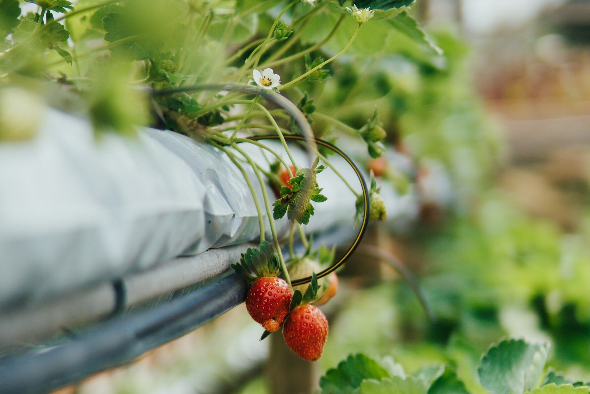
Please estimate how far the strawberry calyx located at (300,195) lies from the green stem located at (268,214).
The segment joining the strawberry calyx located at (300,195) and the green stem located at (268,214) has a length of 2.6 cm.
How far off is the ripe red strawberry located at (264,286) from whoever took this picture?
The ripe red strawberry located at (264,286) is at a depth of 28.7 cm.
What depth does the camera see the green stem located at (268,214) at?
The green stem located at (268,214) appears at a camera distance of 29.5 cm.
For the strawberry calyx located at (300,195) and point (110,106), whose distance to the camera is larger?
Comparing the strawberry calyx located at (300,195) with point (110,106), the object at greater depth is the strawberry calyx located at (300,195).
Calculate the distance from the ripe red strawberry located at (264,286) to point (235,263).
Measured point to point, the ripe red strawberry located at (264,286) and point (235,263) are 2.7 cm apart.
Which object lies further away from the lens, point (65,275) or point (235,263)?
When point (65,275) and point (235,263) are compared by camera distance, the farther is point (235,263).
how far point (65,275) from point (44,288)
The distance separating point (65,275) and point (44,288) is roughly 0.8 cm.
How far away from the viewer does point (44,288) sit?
The depth of point (44,288) is 18.0 cm.
